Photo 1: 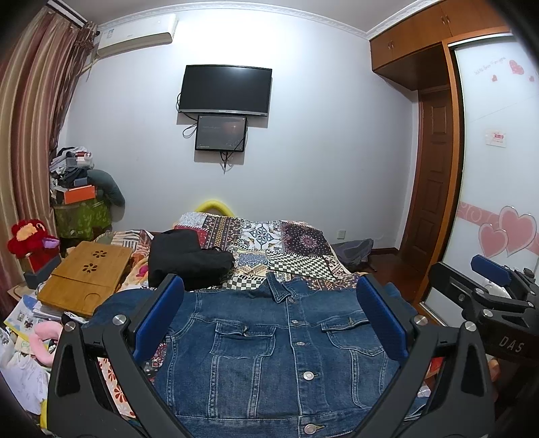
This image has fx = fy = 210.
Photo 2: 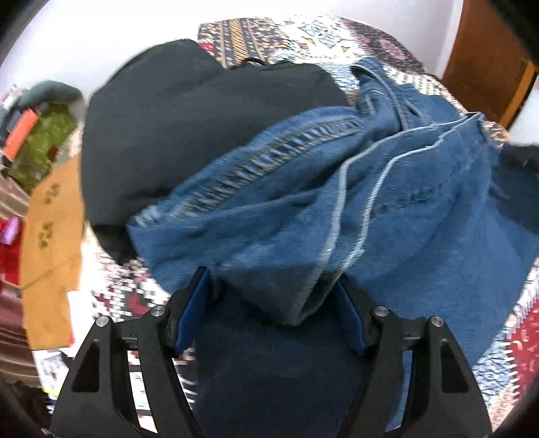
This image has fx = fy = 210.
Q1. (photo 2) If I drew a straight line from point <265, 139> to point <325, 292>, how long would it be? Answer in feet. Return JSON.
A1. {"result_ft": 0.3}

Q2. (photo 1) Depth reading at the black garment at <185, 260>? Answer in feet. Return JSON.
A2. {"result_ft": 1.8}

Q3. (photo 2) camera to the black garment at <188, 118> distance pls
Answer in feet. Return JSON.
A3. {"result_ft": 0.3}

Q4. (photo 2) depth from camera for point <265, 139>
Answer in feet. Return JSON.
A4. {"result_ft": 0.3}

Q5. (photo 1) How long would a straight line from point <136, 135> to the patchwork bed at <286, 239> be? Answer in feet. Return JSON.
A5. {"result_ft": 4.9}

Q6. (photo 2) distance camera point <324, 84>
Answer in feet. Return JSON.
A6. {"result_ft": 0.5}

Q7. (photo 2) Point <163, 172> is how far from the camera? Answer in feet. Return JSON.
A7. {"result_ft": 0.3}

